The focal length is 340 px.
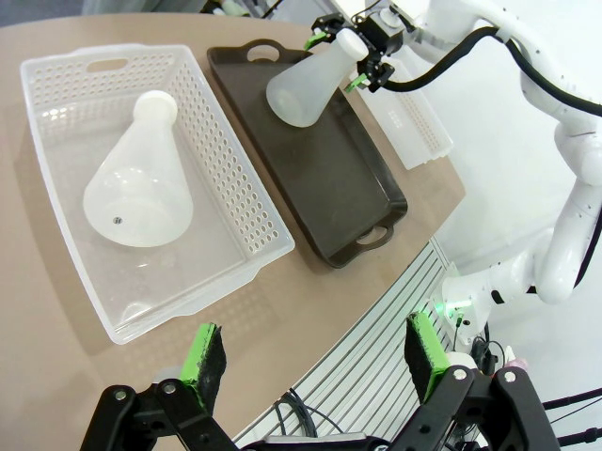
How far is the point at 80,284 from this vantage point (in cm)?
27.6

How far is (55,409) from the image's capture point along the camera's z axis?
0.217 meters

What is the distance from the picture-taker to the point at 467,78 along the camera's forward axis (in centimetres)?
134.7

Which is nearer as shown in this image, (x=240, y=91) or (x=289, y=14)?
(x=240, y=91)

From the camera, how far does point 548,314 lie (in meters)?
1.350

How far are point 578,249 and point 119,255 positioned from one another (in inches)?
33.34

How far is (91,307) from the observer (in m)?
0.276

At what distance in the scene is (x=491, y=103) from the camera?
4.350 feet

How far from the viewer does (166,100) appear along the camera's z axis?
13.75 inches

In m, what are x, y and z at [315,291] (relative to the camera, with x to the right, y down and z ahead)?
(0.020, 0.084, 0.462)

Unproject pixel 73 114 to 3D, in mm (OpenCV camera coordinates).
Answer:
(-266, -136, 320)

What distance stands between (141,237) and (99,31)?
1.094 ft

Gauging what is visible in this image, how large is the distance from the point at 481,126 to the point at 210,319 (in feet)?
5.016

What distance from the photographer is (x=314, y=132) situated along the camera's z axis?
1.913 ft

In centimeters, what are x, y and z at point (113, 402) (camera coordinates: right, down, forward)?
(-5.7, 5.2, 8.3)

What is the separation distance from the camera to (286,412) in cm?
49.5

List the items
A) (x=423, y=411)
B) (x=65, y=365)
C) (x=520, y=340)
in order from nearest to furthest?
(x=423, y=411)
(x=65, y=365)
(x=520, y=340)

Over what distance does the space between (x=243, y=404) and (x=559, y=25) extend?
1.695 m

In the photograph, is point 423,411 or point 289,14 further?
point 289,14

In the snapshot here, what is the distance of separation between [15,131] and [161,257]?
0.227 meters

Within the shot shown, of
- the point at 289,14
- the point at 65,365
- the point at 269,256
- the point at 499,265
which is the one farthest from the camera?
the point at 289,14

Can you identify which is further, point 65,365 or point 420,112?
point 420,112

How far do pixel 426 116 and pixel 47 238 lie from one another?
2.924ft
